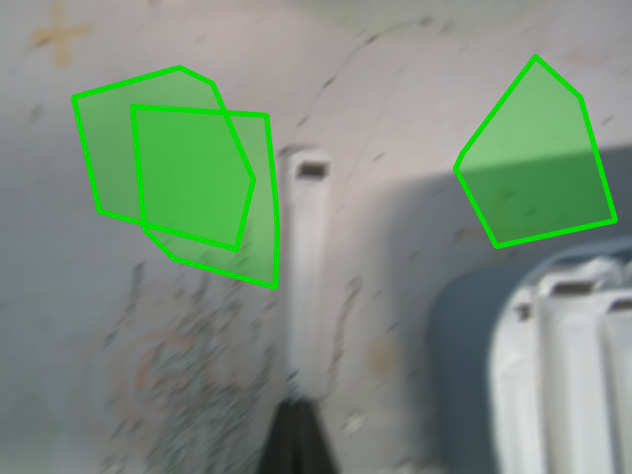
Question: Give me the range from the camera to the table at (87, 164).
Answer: About 9.8 cm from the camera.

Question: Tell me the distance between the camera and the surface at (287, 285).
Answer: Maybe 9.9 cm.

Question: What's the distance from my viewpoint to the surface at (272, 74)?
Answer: Close to 10.4 cm.

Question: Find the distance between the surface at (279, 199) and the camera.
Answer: About 10.1 cm.

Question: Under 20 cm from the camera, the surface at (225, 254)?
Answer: Yep

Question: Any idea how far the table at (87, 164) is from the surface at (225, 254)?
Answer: Approximately 6.3 cm.

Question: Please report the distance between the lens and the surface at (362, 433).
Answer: Roughly 9.8 cm.

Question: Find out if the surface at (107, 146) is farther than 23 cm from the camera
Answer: Nope

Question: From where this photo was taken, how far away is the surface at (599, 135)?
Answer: It's 11.2 cm away.

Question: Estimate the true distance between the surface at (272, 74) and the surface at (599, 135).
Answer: My estimate is 12.5 cm.

